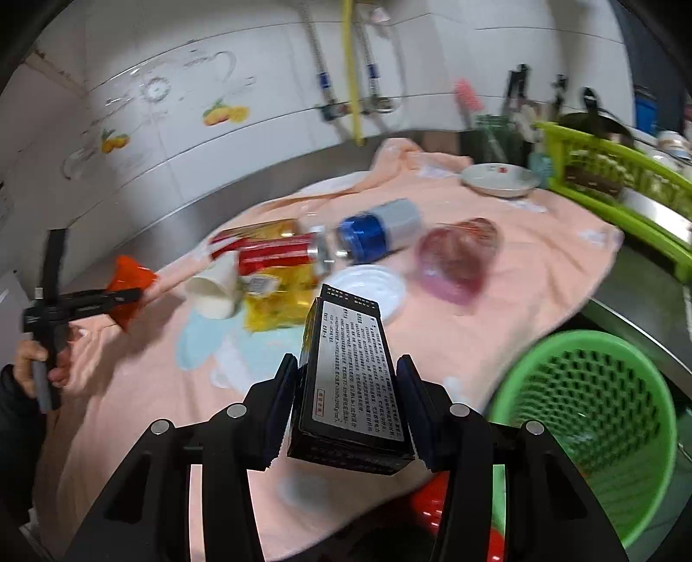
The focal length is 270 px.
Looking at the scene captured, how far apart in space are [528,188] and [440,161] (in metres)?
0.251

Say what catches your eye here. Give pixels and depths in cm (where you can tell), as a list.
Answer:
- white lid (368, 289)
- black box (353, 384): 10.2 cm
- packet (129, 273): 26.9 cm
- green dish rack (613, 172)
- blue can (381, 228): 31.9 cm
- pink plastic cup (458, 259): 29.7 cm

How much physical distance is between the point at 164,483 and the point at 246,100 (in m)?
0.620

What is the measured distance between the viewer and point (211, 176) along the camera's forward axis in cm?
47.1

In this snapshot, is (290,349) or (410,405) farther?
(290,349)

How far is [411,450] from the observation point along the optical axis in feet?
0.275

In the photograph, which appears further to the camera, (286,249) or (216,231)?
(216,231)

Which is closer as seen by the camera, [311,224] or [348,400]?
[348,400]

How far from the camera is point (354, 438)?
8.1 centimetres

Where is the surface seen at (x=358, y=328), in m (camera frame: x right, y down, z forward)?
(0.007, 0.017, 0.134)

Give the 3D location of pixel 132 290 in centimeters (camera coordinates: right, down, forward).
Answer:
(-26.9, -0.5, 25.9)

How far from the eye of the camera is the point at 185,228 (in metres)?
0.467

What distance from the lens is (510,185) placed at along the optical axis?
466 millimetres

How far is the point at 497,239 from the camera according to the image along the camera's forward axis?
10.06 inches

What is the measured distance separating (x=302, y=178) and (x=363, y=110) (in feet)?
0.842

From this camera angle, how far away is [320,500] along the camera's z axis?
0.150m

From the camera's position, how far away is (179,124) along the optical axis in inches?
14.77

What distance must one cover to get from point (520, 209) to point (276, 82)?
0.565 meters
